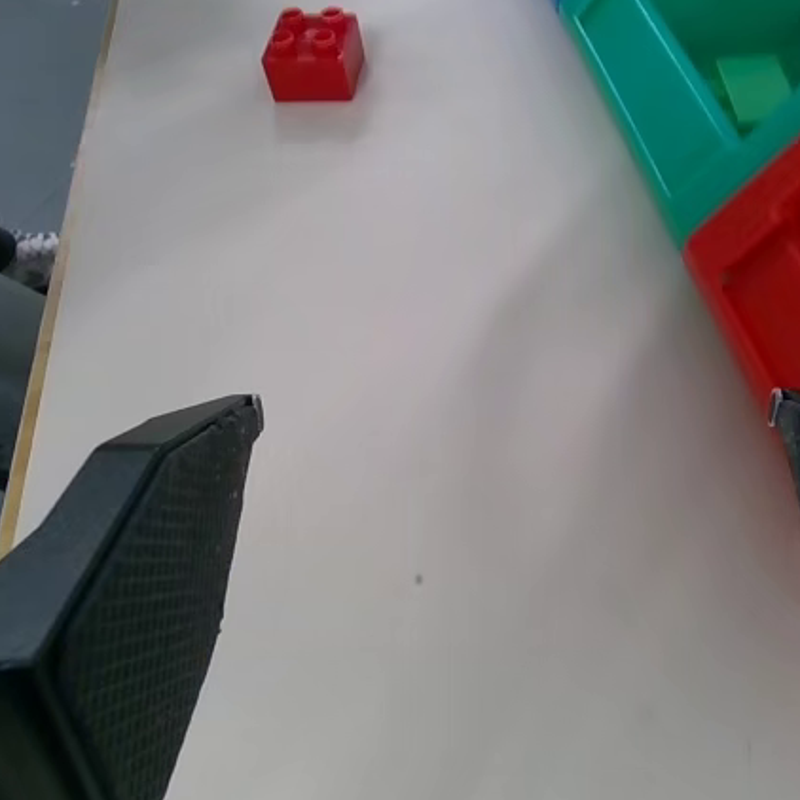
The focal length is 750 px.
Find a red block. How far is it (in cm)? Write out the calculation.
Position in the image: (315, 52)
Edges: (264, 54), (363, 54)
Apparent span = 363 - 264 = 99 px
True span ≈ 3.7 cm
Distance from the camera = focal length * true span / apparent span = 750 * 3.7 / 99 = 28.0 cm
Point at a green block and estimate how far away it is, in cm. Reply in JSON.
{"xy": [753, 80], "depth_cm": 22.9}
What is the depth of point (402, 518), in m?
0.190
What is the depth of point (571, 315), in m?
0.224
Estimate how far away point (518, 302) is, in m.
0.228
